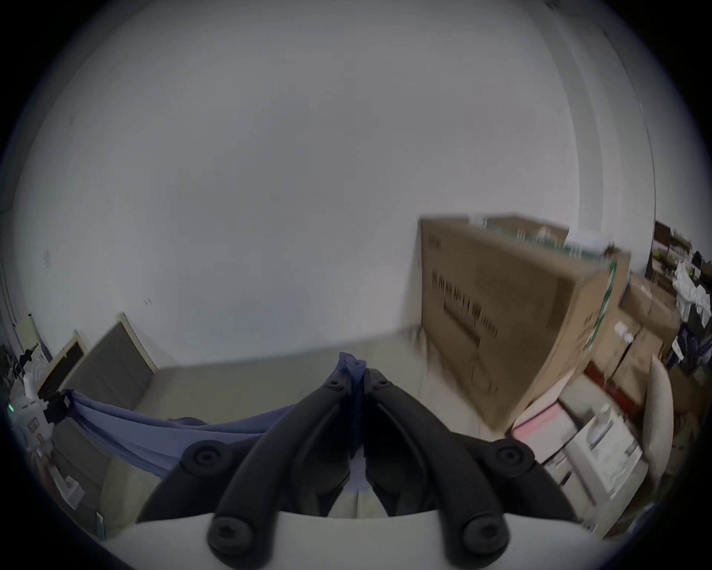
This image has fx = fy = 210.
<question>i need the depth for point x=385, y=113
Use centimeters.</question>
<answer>56.4 cm</answer>
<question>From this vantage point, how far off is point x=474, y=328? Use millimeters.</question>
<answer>521 mm</answer>
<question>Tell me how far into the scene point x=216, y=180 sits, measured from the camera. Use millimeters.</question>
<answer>562 mm</answer>
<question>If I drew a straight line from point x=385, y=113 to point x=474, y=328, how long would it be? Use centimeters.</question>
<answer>74.8 cm</answer>
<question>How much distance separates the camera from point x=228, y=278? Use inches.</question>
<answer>27.8 in</answer>
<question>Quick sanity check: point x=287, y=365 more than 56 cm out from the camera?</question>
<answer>Yes</answer>
